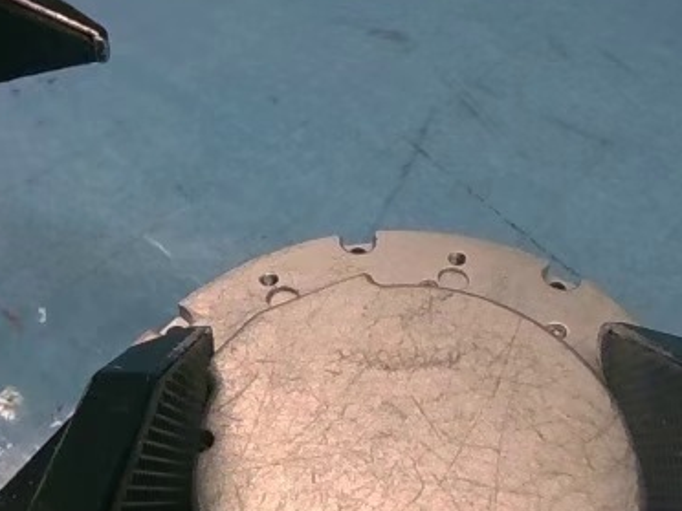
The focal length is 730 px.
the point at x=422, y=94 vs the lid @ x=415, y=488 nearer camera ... the lid @ x=415, y=488
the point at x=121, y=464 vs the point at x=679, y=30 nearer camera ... the point at x=121, y=464
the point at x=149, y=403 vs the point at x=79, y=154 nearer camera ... the point at x=149, y=403
